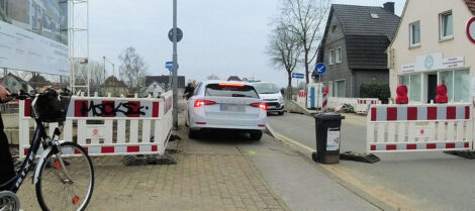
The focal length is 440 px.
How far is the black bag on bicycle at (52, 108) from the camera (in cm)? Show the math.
Edges: (35, 102), (69, 102)
True size ≈ 31.0 cm
Size in the image = 69 − 35 = 34 px
Depth = focal length × true size ÷ size in the image = 440 × 31.0 ÷ 34 = 401.2 cm
